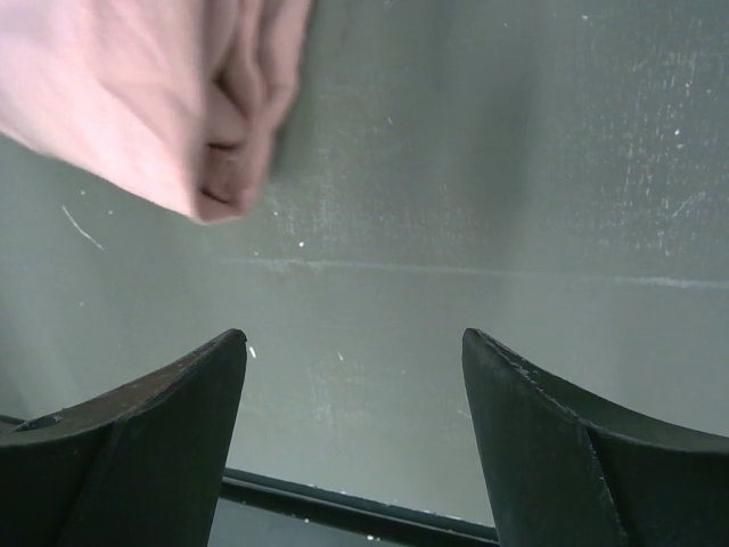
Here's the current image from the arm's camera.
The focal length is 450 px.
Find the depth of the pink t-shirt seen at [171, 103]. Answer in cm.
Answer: 16.8 cm.
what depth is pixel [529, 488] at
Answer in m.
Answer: 0.091 m.
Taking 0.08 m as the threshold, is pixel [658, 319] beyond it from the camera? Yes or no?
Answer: Yes.
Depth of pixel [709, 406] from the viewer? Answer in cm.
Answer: 20.3 cm.
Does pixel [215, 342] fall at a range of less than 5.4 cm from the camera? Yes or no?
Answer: No.
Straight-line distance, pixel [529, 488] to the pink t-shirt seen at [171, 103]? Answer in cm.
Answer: 17.1 cm.
